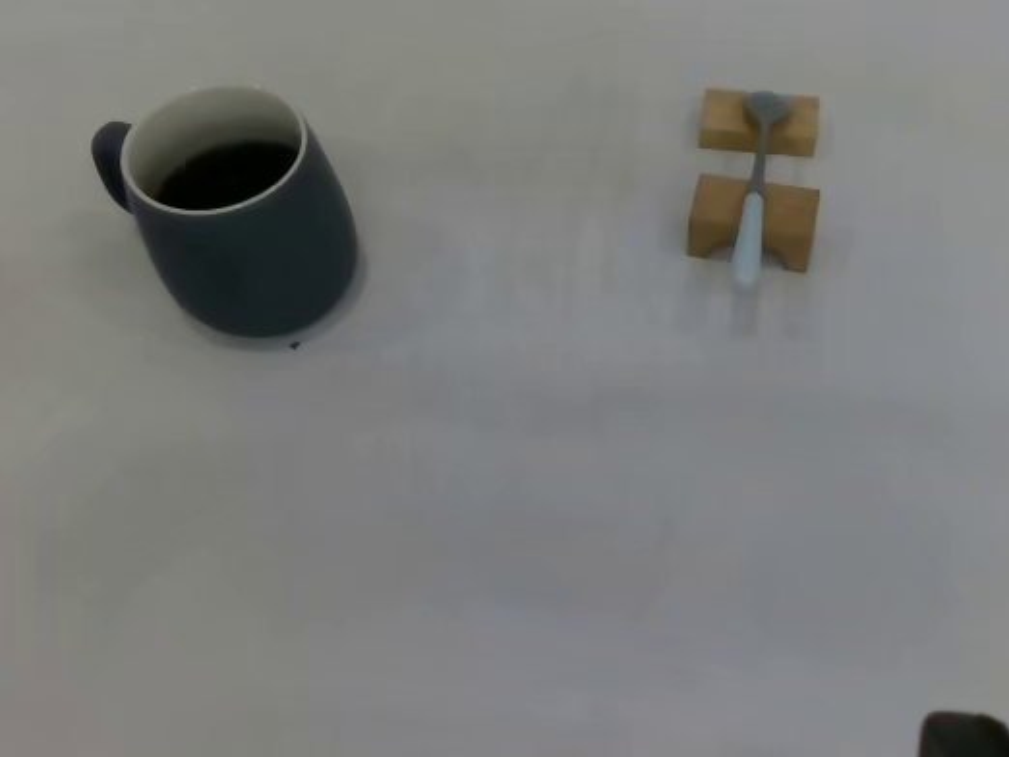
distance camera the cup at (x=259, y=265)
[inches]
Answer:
20.2 in
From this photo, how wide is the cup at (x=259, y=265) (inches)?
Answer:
3.4 in
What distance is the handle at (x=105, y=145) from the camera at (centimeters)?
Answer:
53.1 cm
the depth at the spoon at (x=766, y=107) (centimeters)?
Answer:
60.5 cm
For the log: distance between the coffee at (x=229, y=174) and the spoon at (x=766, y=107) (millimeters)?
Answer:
267 mm
